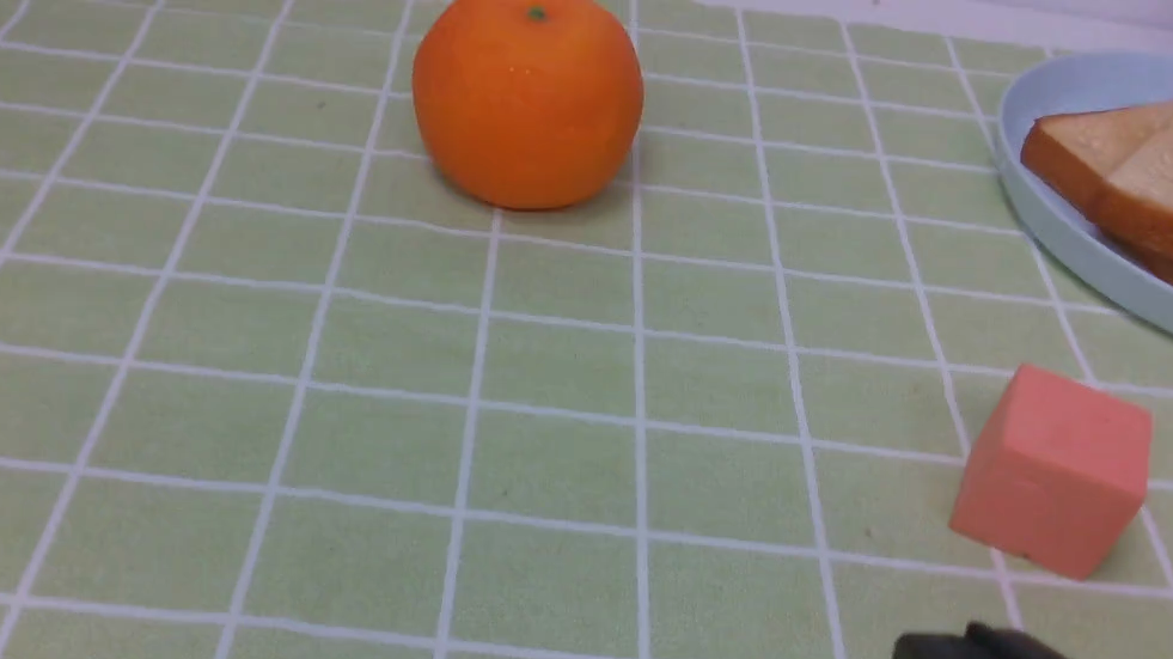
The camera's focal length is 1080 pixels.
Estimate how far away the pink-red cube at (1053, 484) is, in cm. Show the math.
True span ≈ 4.6 cm
Edge pixels: (1025, 556), (1092, 388)
Span in pixels = √((1092 − 1025)² + (556 − 388)²) = 181 px
Distance from the camera = focal length × true span / span in pixels = 1080 × 4.6 / 181 = 27.4 cm
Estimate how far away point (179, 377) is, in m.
0.29
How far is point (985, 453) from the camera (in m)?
0.28
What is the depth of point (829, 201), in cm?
38.9
